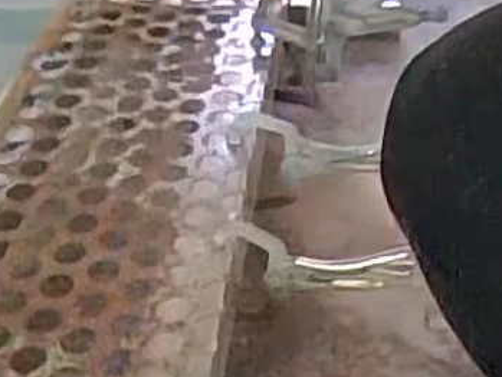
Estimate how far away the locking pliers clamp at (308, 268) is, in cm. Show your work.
Edges: (234, 235), (415, 266)
Physical size ≈ 14.5 cm
Size in pixels = √((415 - 234)² + (266 - 235)²) = 184 px
Focal length ≈ 880 px
Distance from the camera = focal length · physical size / size in pixels = 880 · 14.5 / 184 = 69.3 cm
